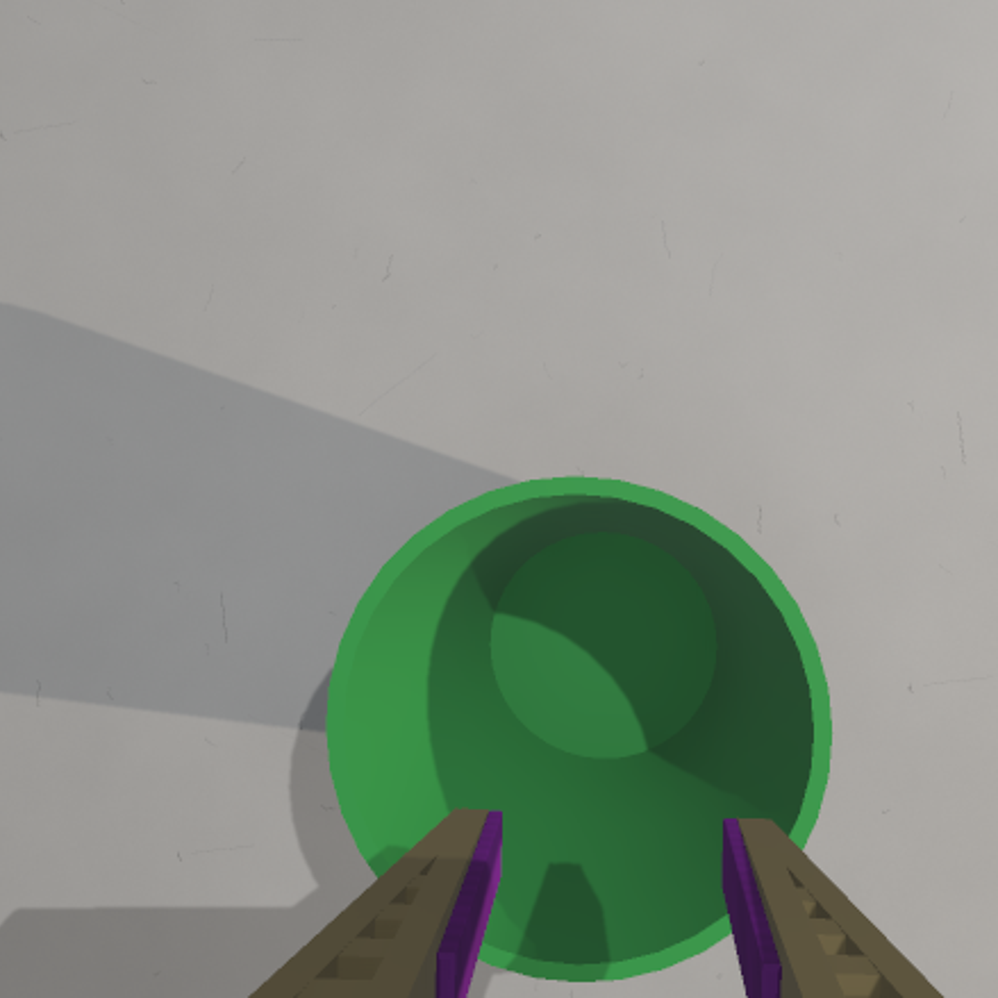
In the eye-in-hand camera, the up/down gap between the gripper's aim and the spot at pixel [953, 869] is 5 cm down.
Out of the spot at pixel [580, 189] and the cup @ [580, 714], the TCP is closer to the cup @ [580, 714].
The estimated depth of the spot at pixel [953, 869] from the camera is 26 cm.
The Euclidean distance from the gripper fingertips to the spot at pixel [910, 726] is 14 cm.
To grasp the spot at pixel [953, 869], the jaws have to slide right.
